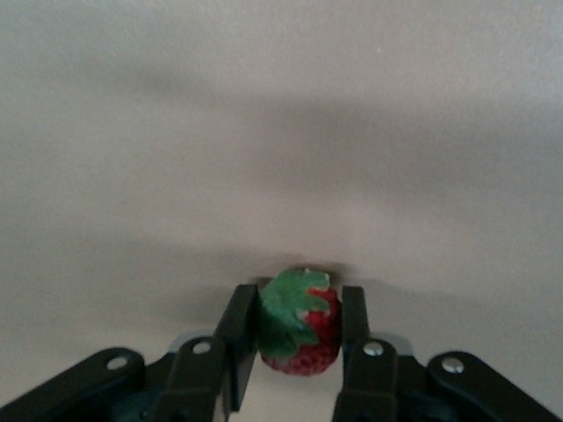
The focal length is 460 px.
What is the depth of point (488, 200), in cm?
15.5
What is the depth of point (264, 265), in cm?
15.8
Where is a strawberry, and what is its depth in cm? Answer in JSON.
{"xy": [301, 335], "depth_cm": 13.9}
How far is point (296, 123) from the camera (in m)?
0.15
